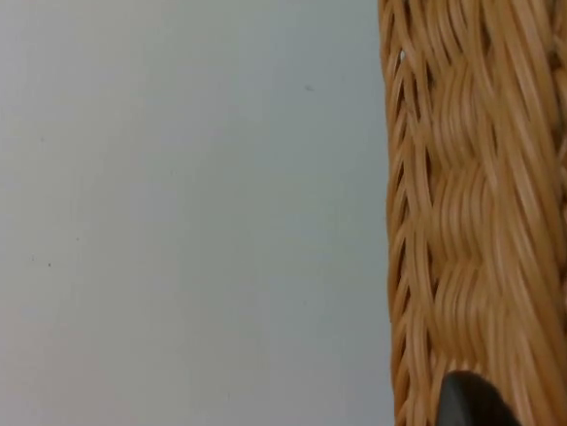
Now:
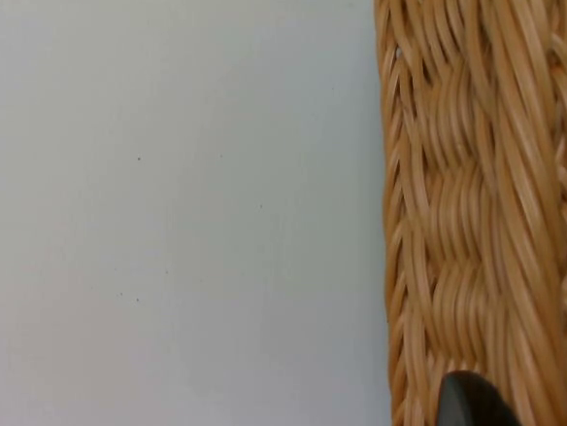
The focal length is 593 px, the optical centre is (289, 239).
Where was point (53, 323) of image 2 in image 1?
out of view
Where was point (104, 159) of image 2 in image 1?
[30, 156]
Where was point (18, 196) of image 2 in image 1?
out of view
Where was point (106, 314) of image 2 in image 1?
[37, 295]
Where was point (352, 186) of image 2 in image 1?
[289, 165]
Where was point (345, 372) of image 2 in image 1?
[291, 342]
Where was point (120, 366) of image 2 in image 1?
[53, 342]
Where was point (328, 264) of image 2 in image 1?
[267, 239]
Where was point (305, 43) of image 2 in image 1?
[230, 37]
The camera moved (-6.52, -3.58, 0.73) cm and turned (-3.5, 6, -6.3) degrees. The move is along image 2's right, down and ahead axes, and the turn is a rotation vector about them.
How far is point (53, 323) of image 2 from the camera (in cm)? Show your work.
In image 1: out of view, so can't triangulate
Depth by eye ≈ 23.6 cm
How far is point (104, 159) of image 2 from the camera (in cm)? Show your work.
In image 1: (30, 156)
Lens distortion: small
With the camera's turn undone = (30, 156) rotated by (3.5, -6, 6.3) degrees = (-38, 80)
Parallax in x = -38 - 104 = -142 px
Pixels from centre = -38 - 289 = -327 px
Depth = (focal length · move right - pixels from centre · move ahead) / parallax = (593 · (-6.52) - (-327) · 0.73) / (-142) = (-3866.36 - (-238.71)) / (-142) = -3627.65 / (-142) = 25.5 cm
